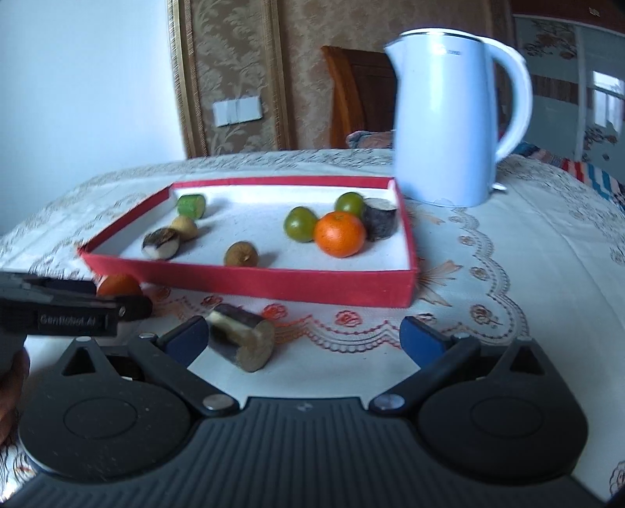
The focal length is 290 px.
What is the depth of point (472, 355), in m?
0.073
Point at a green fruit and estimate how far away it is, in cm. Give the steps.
Location: (300, 221)
Edge pixels: (295, 240), (304, 207)
Apparent span = sqrt((304 - 295)**2 + (240 - 207)**2) = 34 px
True span ~ 3.2 cm
Depth = focal length * true span / apparent span = 290 * 3.2 / 34 = 27.3 cm
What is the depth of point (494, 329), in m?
0.162
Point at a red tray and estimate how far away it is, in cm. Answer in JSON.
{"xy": [244, 208], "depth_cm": 36.4}
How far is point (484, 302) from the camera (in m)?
0.186
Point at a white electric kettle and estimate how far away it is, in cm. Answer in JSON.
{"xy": [448, 149], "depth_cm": 31.3}
